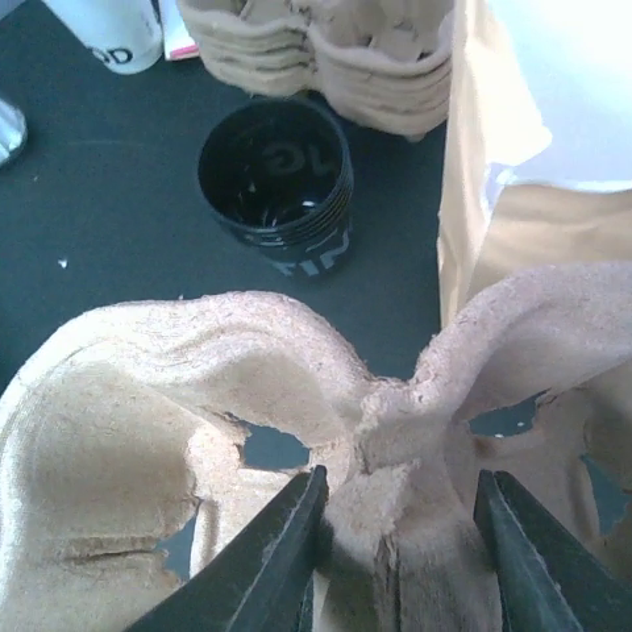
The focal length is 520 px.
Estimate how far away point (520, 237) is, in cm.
14.6
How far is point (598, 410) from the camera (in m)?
0.132
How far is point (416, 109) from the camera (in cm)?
35.5
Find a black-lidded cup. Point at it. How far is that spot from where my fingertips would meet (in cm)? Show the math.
Where the fingertips would meet: pixel (403, 496), depth ~ 9.6 cm
Black-lidded cup: pixel (275, 167), depth ~ 35.1 cm
Ahead = object depth - fingertip depth = 35.1 - 9.6 = 25.5 cm
Right of the fingertips ~ -8.0 cm
Down from the fingertips ~ -13.5 cm
Straight-line distance = sqrt(ahead**2 + right**2 + down**2) = sqrt(25.5**2 + (-8.0)**2 + (-13.5)**2) = 29.9 cm
